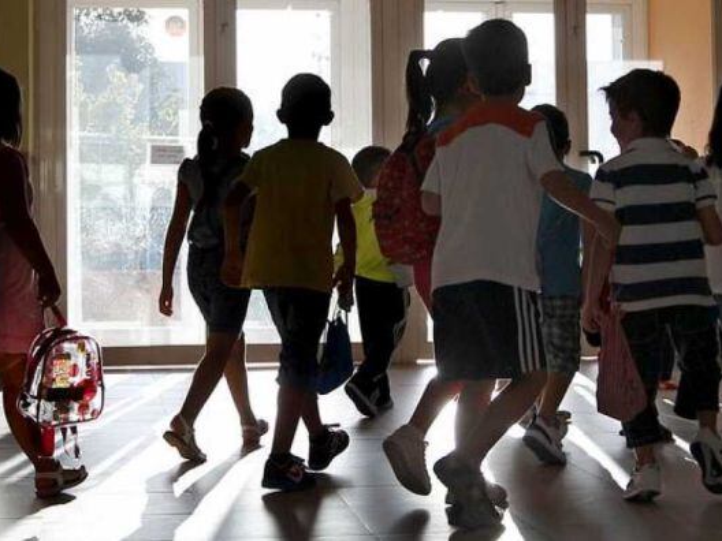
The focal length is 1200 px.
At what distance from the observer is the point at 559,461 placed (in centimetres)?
372

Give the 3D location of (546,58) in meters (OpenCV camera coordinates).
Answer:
(1.15, -1.32, 7.49)

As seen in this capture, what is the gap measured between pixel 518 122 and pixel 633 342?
704 millimetres

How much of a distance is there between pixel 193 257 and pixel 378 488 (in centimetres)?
105

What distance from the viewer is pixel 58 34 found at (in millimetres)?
6993

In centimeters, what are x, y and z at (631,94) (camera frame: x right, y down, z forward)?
(73, -48, 329)

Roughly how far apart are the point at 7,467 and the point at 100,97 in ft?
12.3

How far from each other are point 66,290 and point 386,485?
163 inches

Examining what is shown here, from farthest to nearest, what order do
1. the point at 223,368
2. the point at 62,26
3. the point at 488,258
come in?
the point at 62,26 > the point at 223,368 > the point at 488,258

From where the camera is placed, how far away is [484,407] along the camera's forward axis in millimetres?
2990

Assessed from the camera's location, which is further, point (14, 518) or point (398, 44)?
point (398, 44)

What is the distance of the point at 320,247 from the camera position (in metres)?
3.37

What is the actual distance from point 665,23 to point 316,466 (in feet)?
16.6

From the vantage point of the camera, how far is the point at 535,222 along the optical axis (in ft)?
9.54

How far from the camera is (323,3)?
7.31 metres

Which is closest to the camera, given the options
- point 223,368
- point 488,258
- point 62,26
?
point 488,258

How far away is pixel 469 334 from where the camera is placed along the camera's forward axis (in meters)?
2.86

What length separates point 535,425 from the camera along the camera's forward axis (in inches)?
148

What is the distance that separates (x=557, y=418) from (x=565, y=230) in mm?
622

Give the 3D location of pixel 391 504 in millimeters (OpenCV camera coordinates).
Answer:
(79, 604, 3101)

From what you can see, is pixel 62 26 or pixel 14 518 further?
pixel 62 26

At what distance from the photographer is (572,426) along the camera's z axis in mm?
4557

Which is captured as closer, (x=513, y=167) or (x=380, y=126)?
(x=513, y=167)
